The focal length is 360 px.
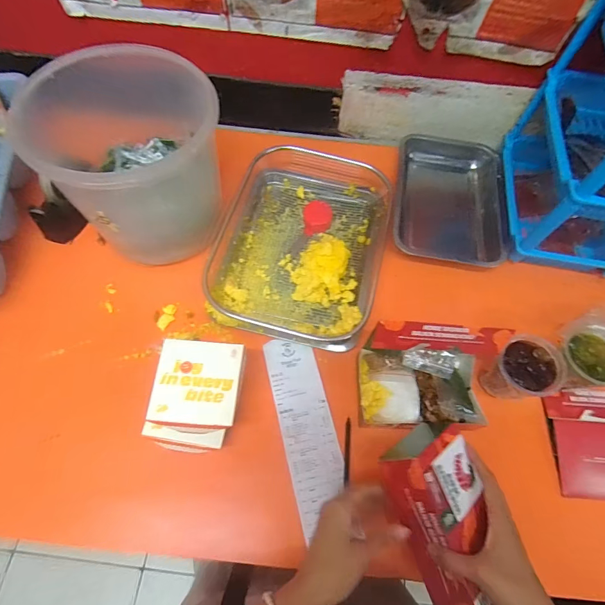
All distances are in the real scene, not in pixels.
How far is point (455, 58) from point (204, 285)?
625 millimetres

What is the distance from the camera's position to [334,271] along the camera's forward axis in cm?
63.6

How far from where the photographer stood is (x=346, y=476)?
52.3cm

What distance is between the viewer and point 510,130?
78.9cm

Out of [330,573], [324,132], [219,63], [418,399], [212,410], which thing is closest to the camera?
[330,573]

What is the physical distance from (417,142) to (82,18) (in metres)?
0.70

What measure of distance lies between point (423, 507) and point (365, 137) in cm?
76.4

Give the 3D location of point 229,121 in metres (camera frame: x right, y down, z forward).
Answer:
(-0.168, -0.418, 0.837)

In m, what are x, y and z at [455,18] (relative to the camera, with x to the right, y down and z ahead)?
(0.260, -0.482, 0.616)

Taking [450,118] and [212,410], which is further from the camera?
[450,118]

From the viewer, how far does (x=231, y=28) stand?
0.67 meters

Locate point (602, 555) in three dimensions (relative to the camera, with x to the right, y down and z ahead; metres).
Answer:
(0.479, 0.405, 0.581)

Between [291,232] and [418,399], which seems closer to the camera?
[418,399]

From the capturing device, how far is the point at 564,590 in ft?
1.99

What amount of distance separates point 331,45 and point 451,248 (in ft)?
1.49

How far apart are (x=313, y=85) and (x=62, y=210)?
54.9cm

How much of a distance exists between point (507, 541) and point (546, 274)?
1.589 feet

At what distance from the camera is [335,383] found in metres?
0.59

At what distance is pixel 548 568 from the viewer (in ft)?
2.05

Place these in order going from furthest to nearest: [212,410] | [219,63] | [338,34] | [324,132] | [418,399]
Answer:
[324,132], [219,63], [338,34], [418,399], [212,410]

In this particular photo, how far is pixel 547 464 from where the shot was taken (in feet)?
2.10

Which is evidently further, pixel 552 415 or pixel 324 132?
pixel 324 132

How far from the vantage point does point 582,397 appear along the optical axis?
594 mm
